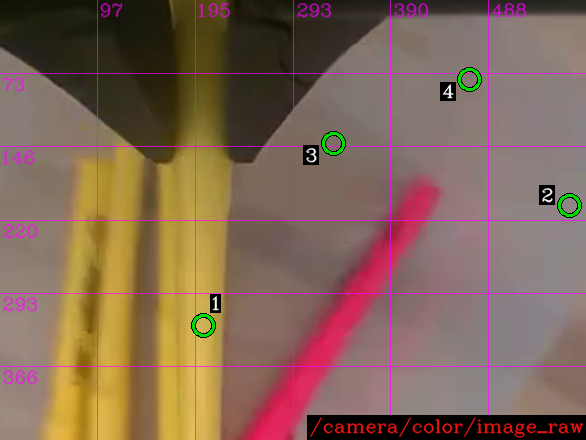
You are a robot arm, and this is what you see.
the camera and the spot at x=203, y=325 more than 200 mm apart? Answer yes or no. no
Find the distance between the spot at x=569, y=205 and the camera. Around 188 mm.
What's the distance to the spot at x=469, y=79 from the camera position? I'd estimate 187 mm.
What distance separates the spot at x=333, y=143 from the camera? That's 185 mm.
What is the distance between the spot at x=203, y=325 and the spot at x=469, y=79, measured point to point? About 121 mm, straight-line.
